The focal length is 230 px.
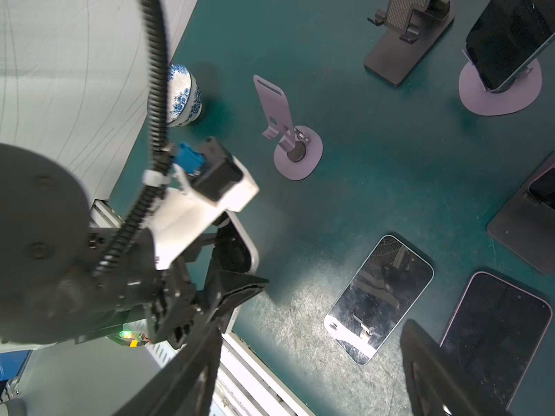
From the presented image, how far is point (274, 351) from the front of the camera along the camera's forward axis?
0.348 metres

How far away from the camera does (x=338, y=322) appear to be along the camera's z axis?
30.5 cm

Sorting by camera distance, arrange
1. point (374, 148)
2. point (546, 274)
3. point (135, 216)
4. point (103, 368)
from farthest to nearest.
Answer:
point (103, 368) → point (374, 148) → point (546, 274) → point (135, 216)

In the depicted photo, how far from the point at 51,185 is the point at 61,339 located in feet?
0.376

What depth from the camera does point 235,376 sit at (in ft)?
1.230

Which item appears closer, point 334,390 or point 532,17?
point 532,17

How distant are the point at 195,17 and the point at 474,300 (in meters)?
0.752

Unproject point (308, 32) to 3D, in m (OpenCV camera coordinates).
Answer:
(0.056, -0.295, 0.404)

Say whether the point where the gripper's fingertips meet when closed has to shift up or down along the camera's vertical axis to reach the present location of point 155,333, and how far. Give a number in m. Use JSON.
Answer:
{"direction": "down", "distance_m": 0.042}

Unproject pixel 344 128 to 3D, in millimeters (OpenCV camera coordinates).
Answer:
(105, -115, 342)

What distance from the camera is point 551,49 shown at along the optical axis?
0.223 metres

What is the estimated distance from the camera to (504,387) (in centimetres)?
20.8

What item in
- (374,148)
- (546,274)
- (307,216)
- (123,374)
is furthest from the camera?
(123,374)

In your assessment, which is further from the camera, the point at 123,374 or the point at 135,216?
the point at 123,374

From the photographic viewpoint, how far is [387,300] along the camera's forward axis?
274 millimetres

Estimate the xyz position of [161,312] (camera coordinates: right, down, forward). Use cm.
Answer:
(-8.5, 7.3, 19.2)

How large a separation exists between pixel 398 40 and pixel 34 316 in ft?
1.475

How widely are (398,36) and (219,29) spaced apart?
15.50 inches

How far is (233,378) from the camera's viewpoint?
1.241 ft

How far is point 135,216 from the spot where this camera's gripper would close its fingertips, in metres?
0.120

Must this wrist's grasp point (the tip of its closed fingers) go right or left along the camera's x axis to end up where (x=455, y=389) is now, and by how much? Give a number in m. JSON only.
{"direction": "right", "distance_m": 0.034}

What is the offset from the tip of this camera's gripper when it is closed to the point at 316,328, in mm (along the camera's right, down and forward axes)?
(42, 108, 227)

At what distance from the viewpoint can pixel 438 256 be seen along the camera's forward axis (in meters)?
0.257

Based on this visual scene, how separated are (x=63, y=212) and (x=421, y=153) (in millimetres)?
333

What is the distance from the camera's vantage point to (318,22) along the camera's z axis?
39.6 cm

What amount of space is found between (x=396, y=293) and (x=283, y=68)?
1.283ft

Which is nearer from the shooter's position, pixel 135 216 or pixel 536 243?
pixel 135 216
